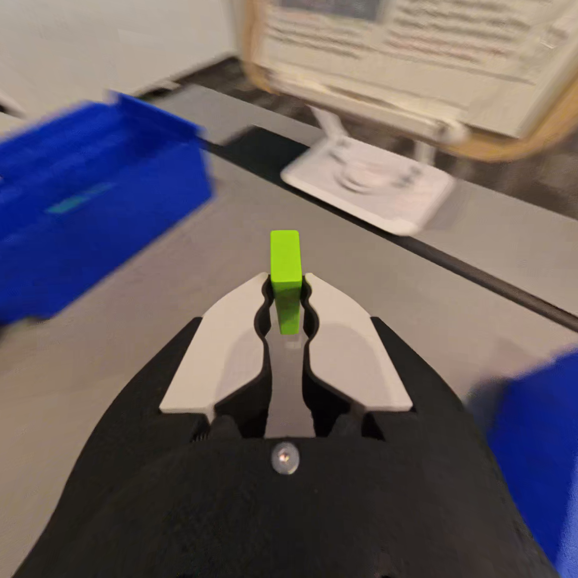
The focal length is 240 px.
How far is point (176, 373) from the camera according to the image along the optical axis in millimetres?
73

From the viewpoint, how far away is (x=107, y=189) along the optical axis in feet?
0.83

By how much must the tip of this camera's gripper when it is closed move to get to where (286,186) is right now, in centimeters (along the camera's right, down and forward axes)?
(-0.3, -16.0, 24.9)

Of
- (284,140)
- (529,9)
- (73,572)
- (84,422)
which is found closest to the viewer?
(73,572)

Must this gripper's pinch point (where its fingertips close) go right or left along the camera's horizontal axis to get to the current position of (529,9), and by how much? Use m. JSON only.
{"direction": "right", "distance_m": 0.161}

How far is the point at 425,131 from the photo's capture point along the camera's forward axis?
8.14 inches

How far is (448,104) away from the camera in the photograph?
0.664 feet

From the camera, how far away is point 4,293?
235 mm

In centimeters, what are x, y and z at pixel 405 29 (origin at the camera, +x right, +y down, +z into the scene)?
(9.6, -21.3, 20.0)

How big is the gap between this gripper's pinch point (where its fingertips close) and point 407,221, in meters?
0.27

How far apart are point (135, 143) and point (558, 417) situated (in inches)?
24.09

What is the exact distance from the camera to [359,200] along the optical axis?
1.189 ft

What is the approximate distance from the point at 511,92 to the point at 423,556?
276 millimetres

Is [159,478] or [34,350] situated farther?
[34,350]

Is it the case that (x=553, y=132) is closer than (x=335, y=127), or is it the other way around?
(x=553, y=132)

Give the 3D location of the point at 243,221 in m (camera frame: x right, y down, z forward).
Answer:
(-0.066, -0.099, 0.357)

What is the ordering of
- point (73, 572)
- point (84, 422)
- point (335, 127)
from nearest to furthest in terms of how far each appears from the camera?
point (73, 572), point (84, 422), point (335, 127)

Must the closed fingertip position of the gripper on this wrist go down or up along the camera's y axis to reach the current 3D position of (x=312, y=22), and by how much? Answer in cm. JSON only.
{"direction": "up", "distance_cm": 25.4}

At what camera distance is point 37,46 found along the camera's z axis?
1.73 metres

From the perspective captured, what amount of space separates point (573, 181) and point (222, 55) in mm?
3334

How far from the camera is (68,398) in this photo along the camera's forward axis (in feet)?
0.79

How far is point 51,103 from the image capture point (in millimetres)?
1904

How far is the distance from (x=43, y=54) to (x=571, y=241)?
10.049ft

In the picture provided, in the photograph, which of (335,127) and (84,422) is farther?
(335,127)

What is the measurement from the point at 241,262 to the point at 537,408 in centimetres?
30.3

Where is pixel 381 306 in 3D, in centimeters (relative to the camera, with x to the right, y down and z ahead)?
(10.5, 2.0, 27.5)
